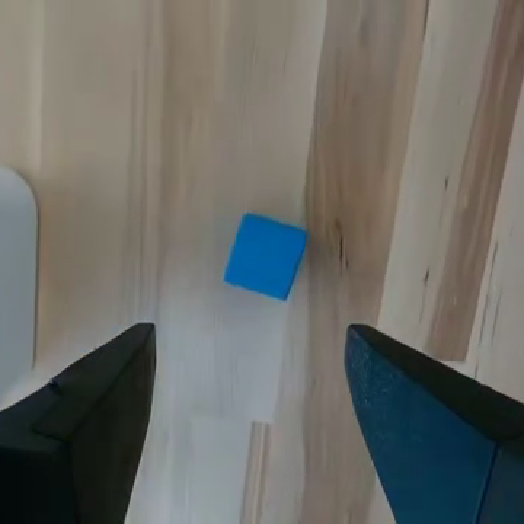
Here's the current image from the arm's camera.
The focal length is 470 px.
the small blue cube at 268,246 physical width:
0.03 meters.
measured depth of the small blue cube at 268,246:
0.20 meters.
